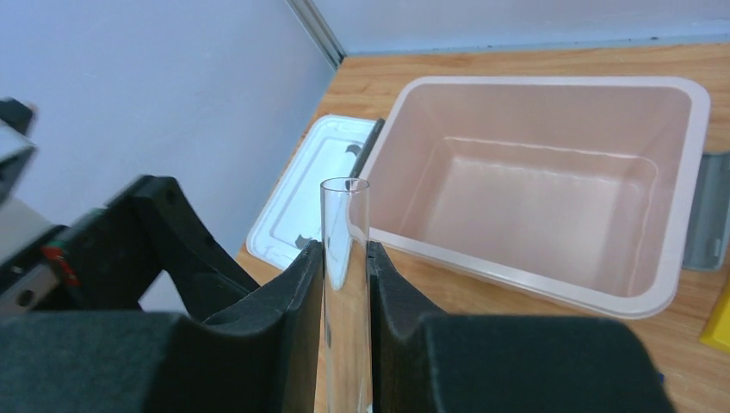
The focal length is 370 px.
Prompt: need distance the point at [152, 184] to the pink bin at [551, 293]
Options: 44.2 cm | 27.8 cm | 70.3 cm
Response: 27.8 cm

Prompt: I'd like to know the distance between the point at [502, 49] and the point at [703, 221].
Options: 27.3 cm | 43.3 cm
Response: 43.3 cm

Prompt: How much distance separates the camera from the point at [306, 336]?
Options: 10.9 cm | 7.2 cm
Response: 10.9 cm

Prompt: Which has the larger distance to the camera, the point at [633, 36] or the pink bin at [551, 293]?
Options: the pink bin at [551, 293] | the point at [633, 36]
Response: the point at [633, 36]

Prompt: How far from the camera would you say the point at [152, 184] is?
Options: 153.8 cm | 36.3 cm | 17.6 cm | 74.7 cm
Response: 17.6 cm

